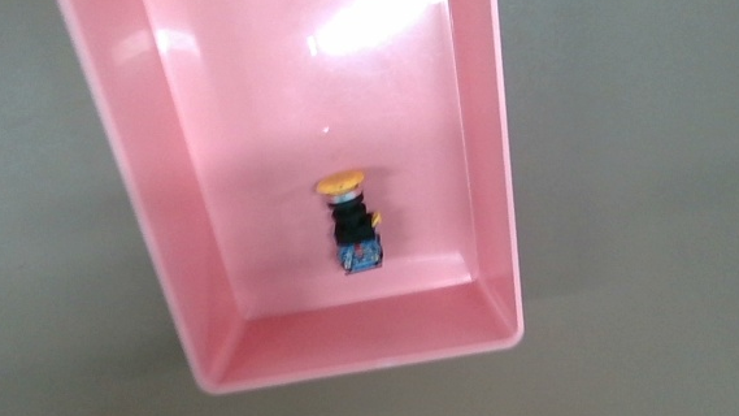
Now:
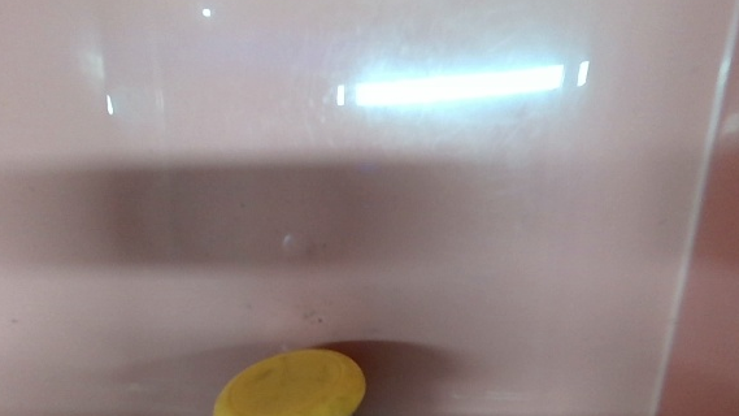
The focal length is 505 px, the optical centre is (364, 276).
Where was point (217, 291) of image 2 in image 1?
[299, 158]
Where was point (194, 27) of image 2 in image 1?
[274, 63]
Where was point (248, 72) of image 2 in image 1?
[296, 75]
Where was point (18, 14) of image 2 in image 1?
[212, 71]
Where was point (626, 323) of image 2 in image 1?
[450, 138]
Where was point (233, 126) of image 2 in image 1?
[294, 95]
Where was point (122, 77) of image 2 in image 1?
[252, 86]
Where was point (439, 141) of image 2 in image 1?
[367, 85]
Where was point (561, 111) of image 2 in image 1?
[407, 65]
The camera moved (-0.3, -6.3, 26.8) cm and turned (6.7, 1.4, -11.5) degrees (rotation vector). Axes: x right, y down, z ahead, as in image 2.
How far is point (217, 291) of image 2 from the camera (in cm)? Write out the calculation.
Match in image 1: (299, 158)
Lens distortion: small
With the camera's turn undone = (299, 158) rotated by (-6.7, -1.4, 11.5) degrees = (307, 207)
Parallax in x = 307 - 217 = 90 px
Pixels from centre = 307 - 364 = -57 px
Depth = (focal length × move right - pixels from centre × move ahead) / parallax = (505 × (-0.3) - (-57) × 26.8) / 90 = (-151.5 - (-1527.6)) / 90 = 1376.1 / 90 = 15.3 cm
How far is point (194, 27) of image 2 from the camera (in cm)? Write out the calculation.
Match in image 1: (274, 63)
Lens distortion: small
With the camera's turn undone = (274, 63) rotated by (-6.7, -1.4, 11.5) degrees = (302, 115)
Parallax in x = 302 - 194 = 108 px
Pixels from centre = 302 - 364 = -62 px
Depth = (focal length × move right - pixels from centre × move ahead) / parallax = (505 × (-0.3) - (-62) × 26.8) / 108 = (-151.5 - (-1661.6)) / 108 = 1510.1 / 108 = 14.0 cm
